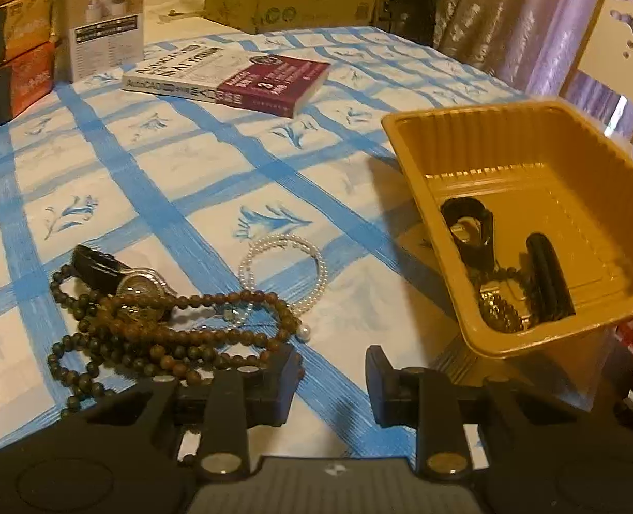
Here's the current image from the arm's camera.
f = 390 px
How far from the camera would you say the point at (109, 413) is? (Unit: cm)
7.4 cm
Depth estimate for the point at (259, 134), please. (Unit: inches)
15.1 in
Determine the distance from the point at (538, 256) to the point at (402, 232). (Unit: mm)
109 mm
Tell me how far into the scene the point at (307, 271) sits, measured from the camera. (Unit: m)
0.256 m
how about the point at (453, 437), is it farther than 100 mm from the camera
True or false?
false
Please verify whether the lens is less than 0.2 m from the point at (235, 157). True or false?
false
